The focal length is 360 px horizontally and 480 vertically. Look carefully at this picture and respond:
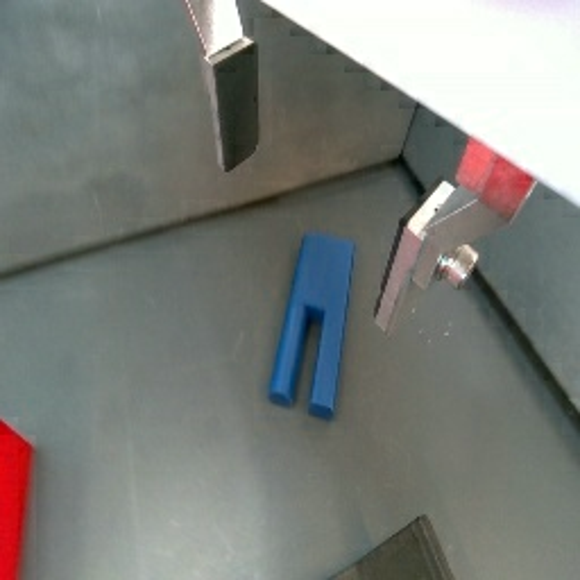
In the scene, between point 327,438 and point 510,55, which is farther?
point 327,438

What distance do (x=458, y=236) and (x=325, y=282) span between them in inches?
5.70

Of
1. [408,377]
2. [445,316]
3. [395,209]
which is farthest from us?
[395,209]

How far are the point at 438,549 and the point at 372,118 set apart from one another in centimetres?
24.9

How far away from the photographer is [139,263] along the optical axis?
0.27 metres

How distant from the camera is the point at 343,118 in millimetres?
297

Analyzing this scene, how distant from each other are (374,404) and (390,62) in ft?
0.55

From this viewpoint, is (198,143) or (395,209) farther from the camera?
(395,209)

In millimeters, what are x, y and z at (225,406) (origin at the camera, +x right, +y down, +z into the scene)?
(-35, 52, 214)

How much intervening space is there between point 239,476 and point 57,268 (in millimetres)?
183

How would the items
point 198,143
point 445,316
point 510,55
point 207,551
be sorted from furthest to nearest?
point 198,143 > point 445,316 > point 207,551 > point 510,55

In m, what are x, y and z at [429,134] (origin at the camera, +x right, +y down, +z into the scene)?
(0.125, -0.101, 0.301)

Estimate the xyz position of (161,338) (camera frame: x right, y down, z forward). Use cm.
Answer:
(-8.1, 2.3, 23.6)

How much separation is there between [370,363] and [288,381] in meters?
0.06

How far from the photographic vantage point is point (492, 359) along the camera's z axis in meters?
0.23

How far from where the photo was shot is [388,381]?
0.22 meters

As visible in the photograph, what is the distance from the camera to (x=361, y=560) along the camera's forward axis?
6.62 inches

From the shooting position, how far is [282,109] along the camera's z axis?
28.4 centimetres

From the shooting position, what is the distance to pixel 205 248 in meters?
0.27

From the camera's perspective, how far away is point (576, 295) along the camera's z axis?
0.702ft

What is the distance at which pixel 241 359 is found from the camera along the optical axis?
230 millimetres

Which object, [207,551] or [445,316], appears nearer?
[207,551]

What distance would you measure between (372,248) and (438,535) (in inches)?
6.03
